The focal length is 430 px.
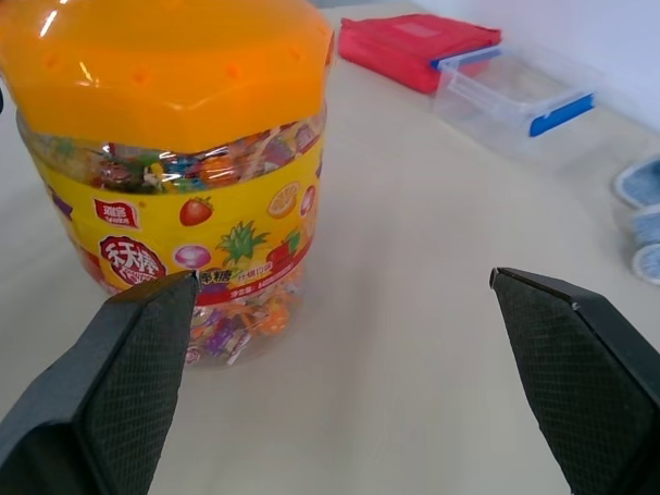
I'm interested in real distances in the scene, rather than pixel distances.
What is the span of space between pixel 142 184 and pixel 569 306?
0.477 feet

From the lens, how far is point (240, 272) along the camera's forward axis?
202mm

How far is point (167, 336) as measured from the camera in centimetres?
8.0

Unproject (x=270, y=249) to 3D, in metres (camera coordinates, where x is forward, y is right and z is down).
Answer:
(0.202, -0.029, 0.001)

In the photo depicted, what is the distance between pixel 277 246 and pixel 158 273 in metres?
0.055

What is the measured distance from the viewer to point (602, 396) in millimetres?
64

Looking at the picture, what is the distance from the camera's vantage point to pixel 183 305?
90mm

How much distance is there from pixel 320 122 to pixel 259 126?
37mm

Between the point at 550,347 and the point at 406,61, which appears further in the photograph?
the point at 406,61

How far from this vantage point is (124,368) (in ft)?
0.207

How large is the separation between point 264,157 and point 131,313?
10.6 cm

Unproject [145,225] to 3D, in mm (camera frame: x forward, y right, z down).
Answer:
(169, -74, -9)

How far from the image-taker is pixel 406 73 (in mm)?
573

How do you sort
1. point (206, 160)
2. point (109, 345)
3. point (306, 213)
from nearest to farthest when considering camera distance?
point (109, 345) < point (206, 160) < point (306, 213)

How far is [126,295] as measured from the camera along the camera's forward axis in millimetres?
78

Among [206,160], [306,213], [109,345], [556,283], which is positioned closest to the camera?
[109,345]

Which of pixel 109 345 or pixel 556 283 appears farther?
pixel 556 283

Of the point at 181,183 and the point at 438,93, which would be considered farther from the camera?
the point at 438,93

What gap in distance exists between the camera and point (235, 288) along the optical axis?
20.9cm

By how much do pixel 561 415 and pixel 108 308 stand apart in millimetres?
81

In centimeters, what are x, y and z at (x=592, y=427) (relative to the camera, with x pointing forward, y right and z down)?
(6.6, 4.1, 2.8)

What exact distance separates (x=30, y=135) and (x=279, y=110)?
9.5 cm

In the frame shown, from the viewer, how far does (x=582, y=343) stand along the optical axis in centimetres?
6.9
